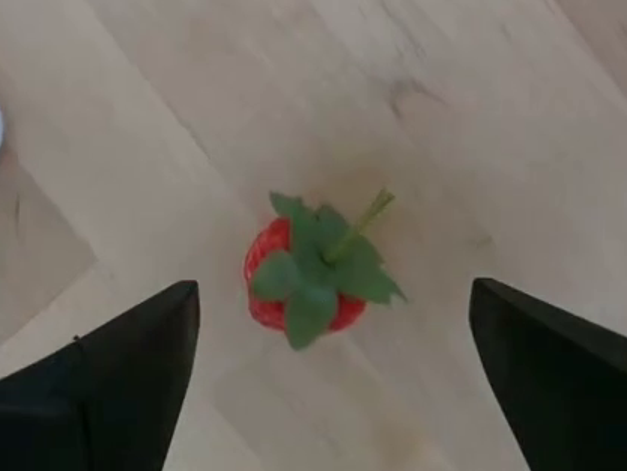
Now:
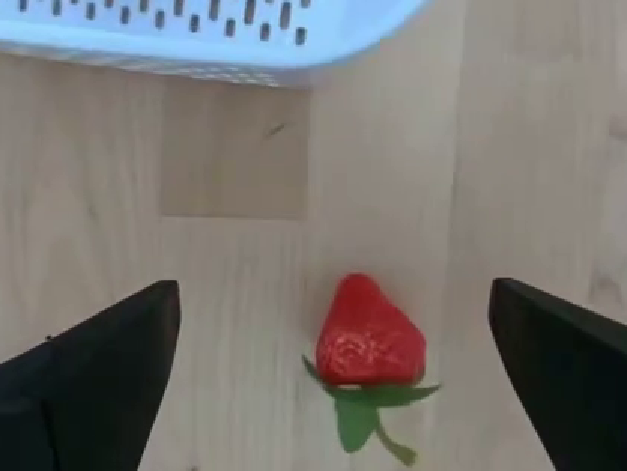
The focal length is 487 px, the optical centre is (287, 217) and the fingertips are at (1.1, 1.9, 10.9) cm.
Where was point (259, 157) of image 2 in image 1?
[24, 238]
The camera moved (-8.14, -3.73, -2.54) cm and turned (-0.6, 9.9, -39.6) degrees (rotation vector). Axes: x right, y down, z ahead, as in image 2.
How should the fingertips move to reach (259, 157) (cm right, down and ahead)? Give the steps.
Match in image 1: (24, 238)
Lens distortion: small
Without the rotation = (24, 238) rotated by (0.6, -9.9, 39.6) degrees = (-34, 13)
Parallax in x = -34 − 259 = -293 px
Pixels from centre = -34 − 287 = -321 px
Depth = (focal length × move right − pixels from centre × move ahead) / parallax = (487 × (-8.14) − (-321) × (-2.54)) / (-293) = (-3964.18 − 815.34) / (-293) = -4779.52 / (-293) = 16.3 cm
Right of the camera = (x − centre x) × depth / focal length = (259 − 287) × 16.3 / 487 = -0.9 cm
Down from the camera = (y − centre y) × depth / focal length = (157 − 217) × 16.3 / 487 = -2.0 cm
Offset = (right, down, depth) − fingertips = (-0.9, -2.0, 16.3) − (1.1, 1.9, 10.9) = (-2.0, -3.9, 5.4) cm
Would the fingertips close on that exact spot? no
